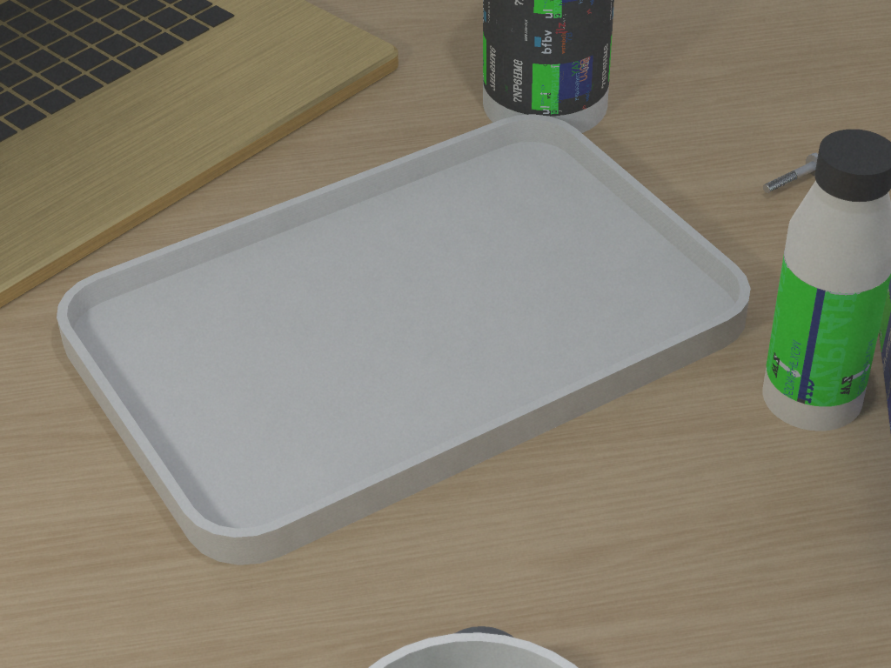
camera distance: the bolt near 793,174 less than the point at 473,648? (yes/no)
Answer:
No.
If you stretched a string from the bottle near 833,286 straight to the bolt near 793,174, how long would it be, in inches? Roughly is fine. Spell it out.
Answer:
Seven inches.
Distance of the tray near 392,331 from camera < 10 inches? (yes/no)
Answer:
No.
